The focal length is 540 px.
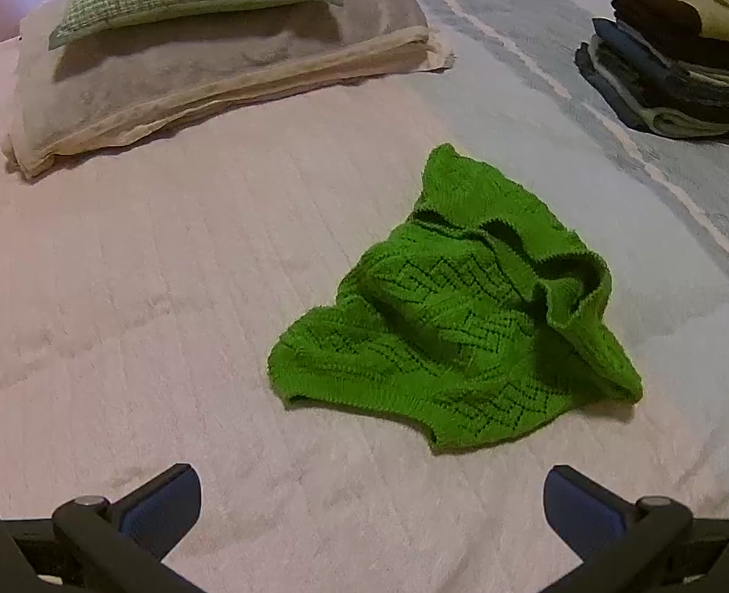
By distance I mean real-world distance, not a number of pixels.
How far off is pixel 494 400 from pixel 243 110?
1.626 ft

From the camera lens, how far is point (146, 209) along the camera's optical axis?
548 millimetres

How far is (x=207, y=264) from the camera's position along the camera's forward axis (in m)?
0.498

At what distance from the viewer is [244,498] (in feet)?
1.183

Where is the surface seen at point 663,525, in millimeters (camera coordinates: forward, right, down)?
(78, 53, 40)

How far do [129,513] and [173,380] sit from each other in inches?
13.55

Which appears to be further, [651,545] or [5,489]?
[5,489]

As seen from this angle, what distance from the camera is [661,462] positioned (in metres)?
0.365

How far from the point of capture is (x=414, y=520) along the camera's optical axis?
0.348 meters

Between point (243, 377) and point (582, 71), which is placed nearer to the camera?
point (243, 377)

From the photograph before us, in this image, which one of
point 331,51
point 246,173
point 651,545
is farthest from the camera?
point 331,51

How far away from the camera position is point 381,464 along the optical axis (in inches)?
14.85

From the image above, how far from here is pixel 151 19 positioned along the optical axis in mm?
608

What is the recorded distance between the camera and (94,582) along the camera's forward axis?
71 millimetres

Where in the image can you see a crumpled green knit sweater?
(458,329)

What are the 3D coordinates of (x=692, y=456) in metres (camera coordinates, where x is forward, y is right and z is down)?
(0.365, 0.270, 0.127)

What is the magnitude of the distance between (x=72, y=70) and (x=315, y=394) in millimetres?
572

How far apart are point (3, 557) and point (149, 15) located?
2.342 ft
